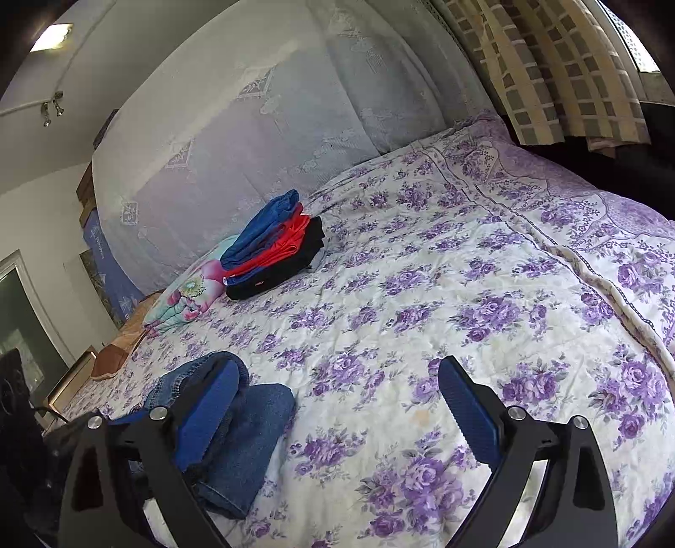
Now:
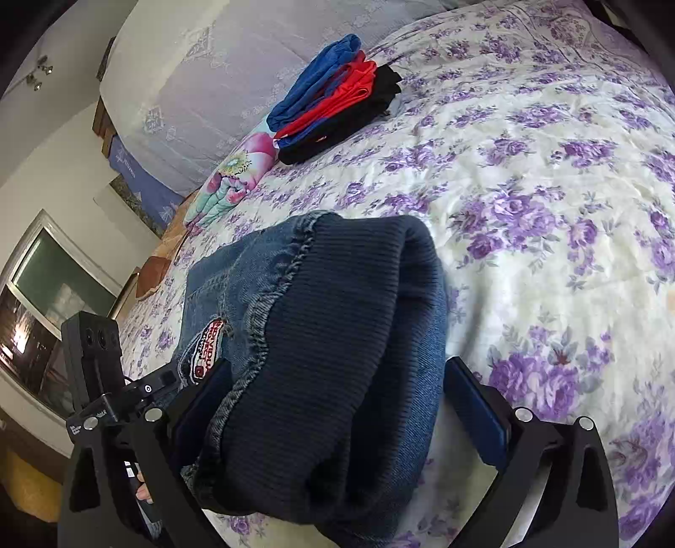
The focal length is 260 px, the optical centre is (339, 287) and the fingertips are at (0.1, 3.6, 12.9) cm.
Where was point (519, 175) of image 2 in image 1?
[359, 340]
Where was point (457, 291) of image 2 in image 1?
[300, 407]
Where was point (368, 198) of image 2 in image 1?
[275, 348]
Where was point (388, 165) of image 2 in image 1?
[293, 323]
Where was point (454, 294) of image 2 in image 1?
[298, 408]
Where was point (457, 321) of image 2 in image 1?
[297, 423]
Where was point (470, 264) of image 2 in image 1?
[311, 396]
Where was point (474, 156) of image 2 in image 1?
[343, 322]
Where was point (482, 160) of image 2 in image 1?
[347, 325]
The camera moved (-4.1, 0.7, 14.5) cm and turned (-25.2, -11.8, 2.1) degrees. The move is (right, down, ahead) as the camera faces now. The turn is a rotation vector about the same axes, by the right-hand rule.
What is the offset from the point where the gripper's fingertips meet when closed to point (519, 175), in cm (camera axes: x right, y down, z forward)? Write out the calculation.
Same point in image 1: (359, 340)
Lens distortion: too large to triangulate
Depth ≈ 13.4 cm
Right of the camera ≈ 12.4 cm
Down from the camera ≈ -7.7 cm
From the fingertips = (right, down, depth) − fingertips = (12.4, -7.7, 13.4) − (0.1, 3.6, 12.9) = (12.3, -11.3, 0.5) cm
Between the fingers? no
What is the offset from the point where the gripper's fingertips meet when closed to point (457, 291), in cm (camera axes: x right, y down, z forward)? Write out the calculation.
Same point in image 1: (300, 407)
Lens distortion: too large to triangulate
Depth ≈ 11.9 cm
Right of the camera ≈ 5.9 cm
Down from the camera ≈ 0.2 cm
From the fingertips = (right, down, depth) − fingertips = (5.9, 0.2, 11.9) − (0.1, 3.6, 12.9) = (5.8, -3.4, -1.0) cm
Between the fingers? no
